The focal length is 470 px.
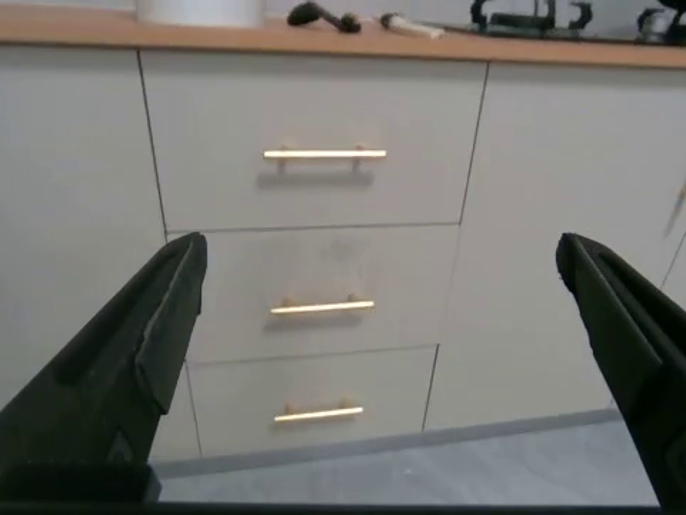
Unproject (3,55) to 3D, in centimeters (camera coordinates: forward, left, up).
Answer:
(46.8, 33.6, 20.0)

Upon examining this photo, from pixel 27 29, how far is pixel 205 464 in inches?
29.04

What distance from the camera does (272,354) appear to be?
2.392ft

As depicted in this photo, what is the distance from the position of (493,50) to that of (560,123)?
0.152m

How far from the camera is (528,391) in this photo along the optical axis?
897 mm

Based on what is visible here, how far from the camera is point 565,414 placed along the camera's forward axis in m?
1.000

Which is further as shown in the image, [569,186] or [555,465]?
[555,465]

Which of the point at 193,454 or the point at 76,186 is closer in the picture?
the point at 76,186

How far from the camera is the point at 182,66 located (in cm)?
50.1

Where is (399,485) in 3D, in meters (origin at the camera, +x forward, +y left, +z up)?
(0.878, -0.105, -0.426)

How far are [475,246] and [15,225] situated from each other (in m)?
0.601

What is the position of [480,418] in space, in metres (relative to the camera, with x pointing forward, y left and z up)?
(0.910, -0.267, -0.312)

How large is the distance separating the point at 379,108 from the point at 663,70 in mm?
385

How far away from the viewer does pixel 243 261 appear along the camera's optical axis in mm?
637

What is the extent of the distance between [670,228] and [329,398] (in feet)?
2.062

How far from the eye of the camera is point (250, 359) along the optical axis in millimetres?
727

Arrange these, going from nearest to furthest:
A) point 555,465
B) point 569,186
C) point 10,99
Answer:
point 10,99 < point 569,186 < point 555,465

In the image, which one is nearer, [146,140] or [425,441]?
[146,140]

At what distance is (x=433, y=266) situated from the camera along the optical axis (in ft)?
2.293

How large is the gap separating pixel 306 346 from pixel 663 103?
613mm

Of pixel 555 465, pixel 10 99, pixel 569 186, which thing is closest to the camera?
pixel 10 99

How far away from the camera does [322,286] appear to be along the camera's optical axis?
2.234ft

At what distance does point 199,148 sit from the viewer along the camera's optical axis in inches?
21.62
